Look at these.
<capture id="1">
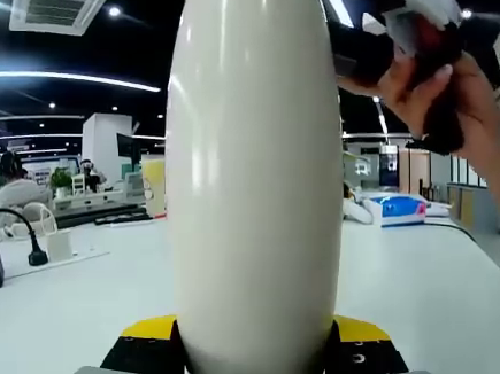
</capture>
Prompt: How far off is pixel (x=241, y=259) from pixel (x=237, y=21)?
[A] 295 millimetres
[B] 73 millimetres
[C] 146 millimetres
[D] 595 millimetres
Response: B

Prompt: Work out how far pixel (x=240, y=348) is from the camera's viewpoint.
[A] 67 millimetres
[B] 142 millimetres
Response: A

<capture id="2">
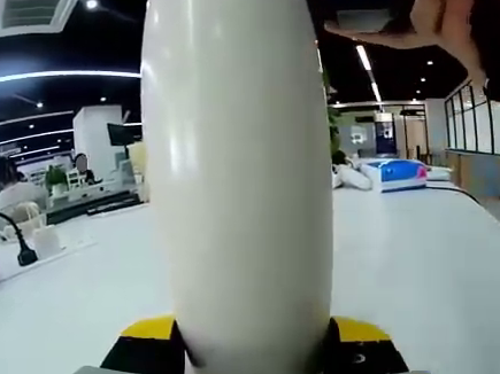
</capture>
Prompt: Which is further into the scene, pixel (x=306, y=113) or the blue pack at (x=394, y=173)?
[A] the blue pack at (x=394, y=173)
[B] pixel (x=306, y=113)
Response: A

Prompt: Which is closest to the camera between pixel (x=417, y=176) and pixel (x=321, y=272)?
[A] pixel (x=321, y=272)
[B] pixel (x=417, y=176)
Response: A

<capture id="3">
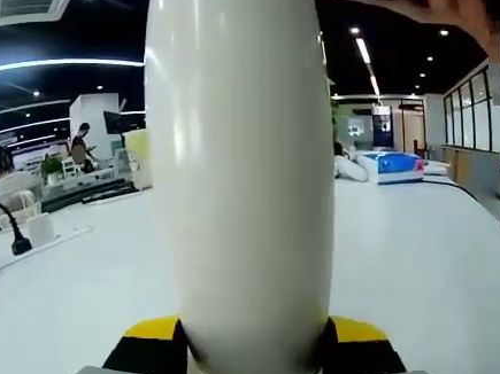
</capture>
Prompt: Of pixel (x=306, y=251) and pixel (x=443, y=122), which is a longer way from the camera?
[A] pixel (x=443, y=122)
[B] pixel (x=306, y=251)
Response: A

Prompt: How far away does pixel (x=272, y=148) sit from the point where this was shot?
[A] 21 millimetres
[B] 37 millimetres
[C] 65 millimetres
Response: C

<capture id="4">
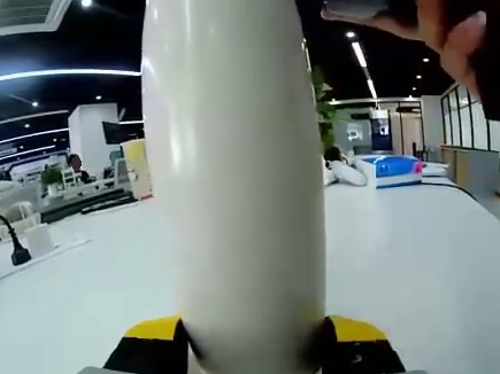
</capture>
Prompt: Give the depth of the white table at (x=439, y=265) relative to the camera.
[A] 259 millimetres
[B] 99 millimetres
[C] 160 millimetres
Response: C

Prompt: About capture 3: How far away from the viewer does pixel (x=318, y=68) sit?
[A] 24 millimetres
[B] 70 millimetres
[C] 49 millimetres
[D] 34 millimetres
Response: B

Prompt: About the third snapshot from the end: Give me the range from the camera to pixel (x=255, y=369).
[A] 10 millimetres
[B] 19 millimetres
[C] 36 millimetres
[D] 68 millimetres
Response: D

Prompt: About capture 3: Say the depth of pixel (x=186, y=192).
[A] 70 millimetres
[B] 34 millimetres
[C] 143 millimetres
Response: A

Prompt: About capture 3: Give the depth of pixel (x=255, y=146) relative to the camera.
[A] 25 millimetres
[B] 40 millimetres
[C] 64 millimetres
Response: C

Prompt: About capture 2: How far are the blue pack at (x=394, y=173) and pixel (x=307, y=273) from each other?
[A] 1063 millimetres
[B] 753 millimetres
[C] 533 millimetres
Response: C

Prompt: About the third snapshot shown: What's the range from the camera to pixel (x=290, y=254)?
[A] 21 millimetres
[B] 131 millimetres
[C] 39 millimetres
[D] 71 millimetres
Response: D

